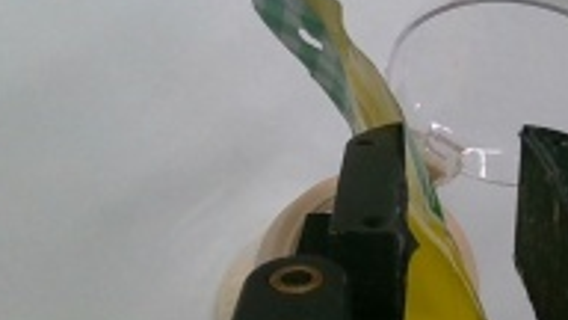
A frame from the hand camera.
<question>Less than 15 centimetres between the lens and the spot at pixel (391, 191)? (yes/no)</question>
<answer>yes</answer>
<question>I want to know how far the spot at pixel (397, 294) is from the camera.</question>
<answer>About 7.9 centimetres from the camera.</answer>
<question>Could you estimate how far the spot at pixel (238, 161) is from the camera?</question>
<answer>31.8 centimetres, roughly.</answer>
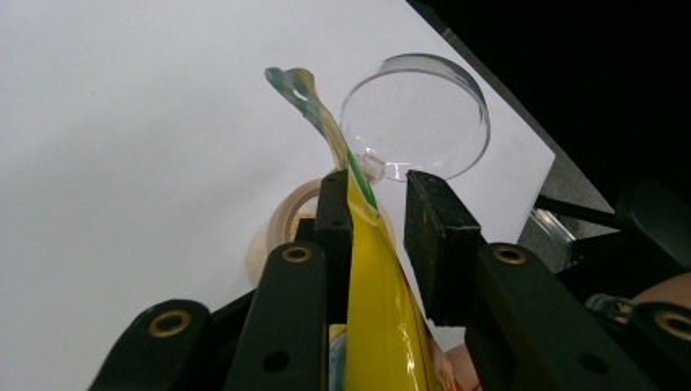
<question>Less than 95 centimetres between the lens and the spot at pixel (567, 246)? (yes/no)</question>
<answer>no</answer>
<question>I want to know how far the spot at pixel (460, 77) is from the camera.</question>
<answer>About 16.2 centimetres from the camera.</answer>
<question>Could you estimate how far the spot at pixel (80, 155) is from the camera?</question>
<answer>25.2 centimetres, roughly.</answer>
